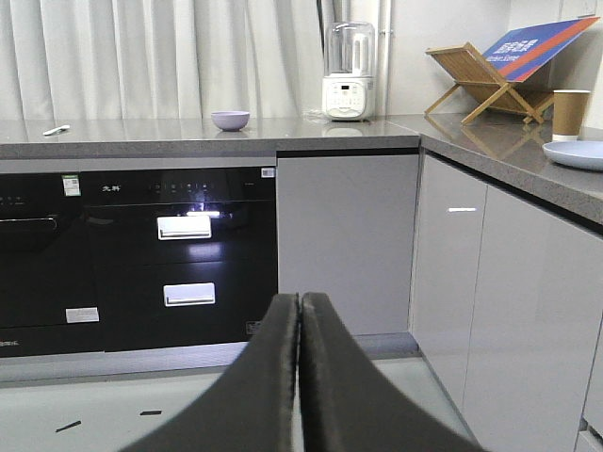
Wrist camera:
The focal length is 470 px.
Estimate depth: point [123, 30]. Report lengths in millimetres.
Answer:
1860 millimetres
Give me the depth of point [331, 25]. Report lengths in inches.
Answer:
74 inches
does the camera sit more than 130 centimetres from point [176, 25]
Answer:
Yes
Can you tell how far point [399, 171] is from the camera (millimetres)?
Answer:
1498 millimetres
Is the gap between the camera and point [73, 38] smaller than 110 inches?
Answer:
Yes
